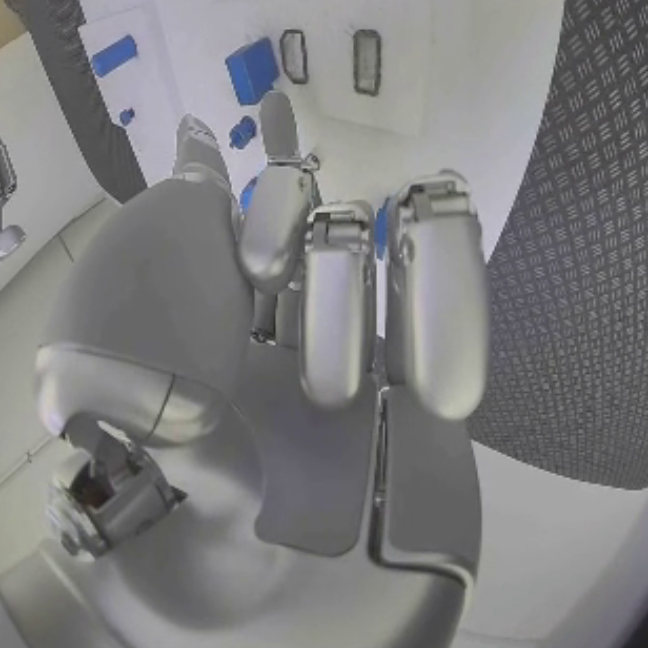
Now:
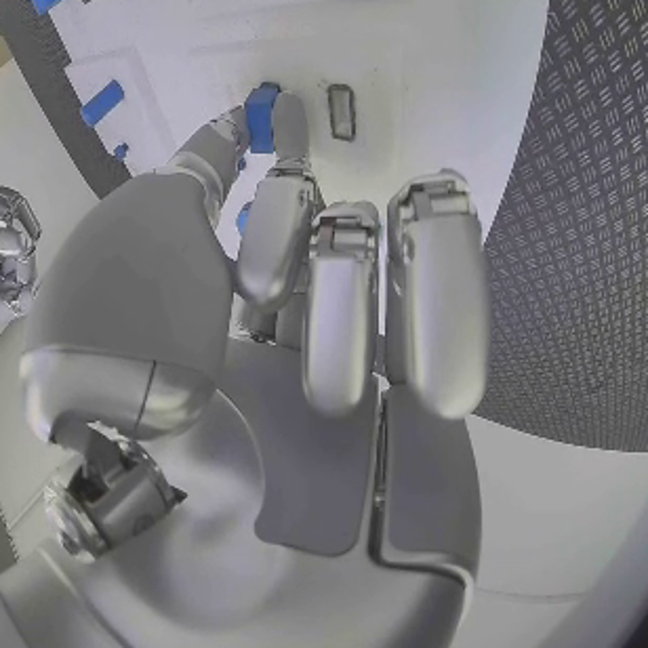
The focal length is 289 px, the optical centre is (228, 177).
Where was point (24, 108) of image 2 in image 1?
[31, 84]
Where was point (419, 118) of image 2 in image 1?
[447, 72]
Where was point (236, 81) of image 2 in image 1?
[257, 30]
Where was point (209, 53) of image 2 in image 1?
[231, 0]
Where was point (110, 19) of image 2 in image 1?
out of view
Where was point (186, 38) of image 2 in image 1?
out of view
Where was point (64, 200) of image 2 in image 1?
[61, 184]
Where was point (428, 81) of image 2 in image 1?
[457, 30]
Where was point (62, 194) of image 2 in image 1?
[59, 177]
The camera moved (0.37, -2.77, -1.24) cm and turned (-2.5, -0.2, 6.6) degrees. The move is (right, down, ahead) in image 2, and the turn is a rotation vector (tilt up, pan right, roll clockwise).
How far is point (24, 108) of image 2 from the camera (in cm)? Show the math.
In image 1: (31, 84)
Lens distortion: too large to triangulate
Depth ≈ 106.8 cm
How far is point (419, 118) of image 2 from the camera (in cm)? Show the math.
In image 1: (447, 72)
Lens distortion: too large to triangulate
Depth ≈ 10.3 cm
